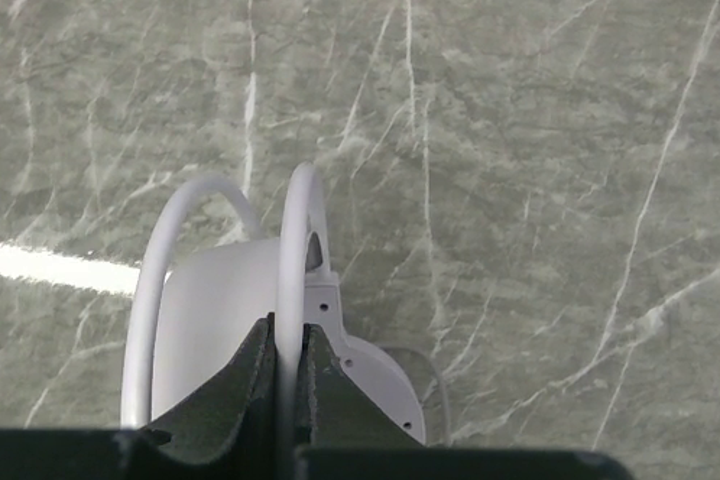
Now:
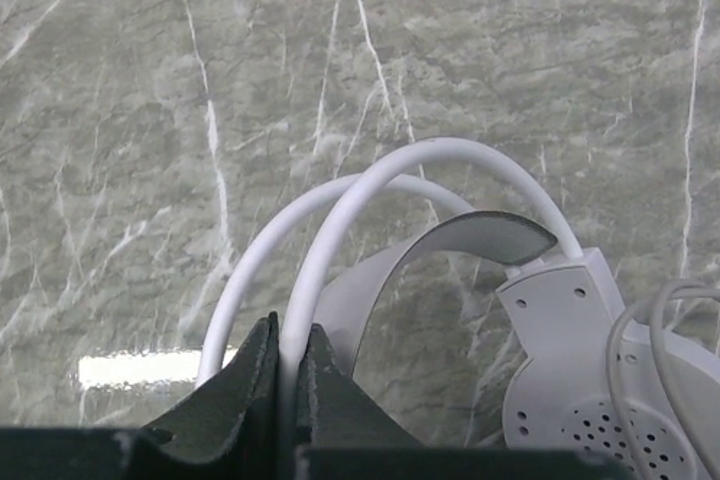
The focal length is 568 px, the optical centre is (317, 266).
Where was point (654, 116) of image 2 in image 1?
[620, 194]
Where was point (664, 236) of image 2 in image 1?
[602, 295]
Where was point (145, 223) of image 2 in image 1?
[170, 174]
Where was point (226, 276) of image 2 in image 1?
[237, 243]
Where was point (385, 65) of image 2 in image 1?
[418, 86]
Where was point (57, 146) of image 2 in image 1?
[94, 76]
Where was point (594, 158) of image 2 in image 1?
[567, 217]
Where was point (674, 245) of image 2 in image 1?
[607, 304]
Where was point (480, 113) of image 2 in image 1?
[487, 153]
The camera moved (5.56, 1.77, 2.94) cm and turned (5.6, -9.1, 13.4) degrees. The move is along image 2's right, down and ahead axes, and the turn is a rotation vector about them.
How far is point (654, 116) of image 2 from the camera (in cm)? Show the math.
Same point in image 1: (620, 194)
Lens distortion: small
Corrected for the turn = (620, 194) rotated by (-5.6, 9.1, -13.4) degrees = (720, 160)
Disparity in x = 720 - 654 = 66 px
Pixels from centre = 720 - 317 = 403 px
Depth = (focal length * move right - pixels from centre * move ahead) / disparity = (568 * 5.56 - 403 * 2.94) / 66 = (3158.08 - 1184.82) / 66 = 1973.26 / 66 = 29.9 cm
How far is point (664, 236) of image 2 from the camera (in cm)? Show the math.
Same point in image 1: (602, 295)
Lens distortion: small
Corrected for the turn = (602, 295) rotated by (-5.6, 9.1, -13.4) degrees = (732, 271)
Disparity in x = 732 - 664 = 68 px
Pixels from centre = 732 - 317 = 415 px
Depth = (focal length * move right - pixels from centre * move ahead) / disparity = (568 * 5.56 - 415 * 2.94) / 68 = (3158.08 - 1220.1) / 68 = 1937.98 / 68 = 28.5 cm
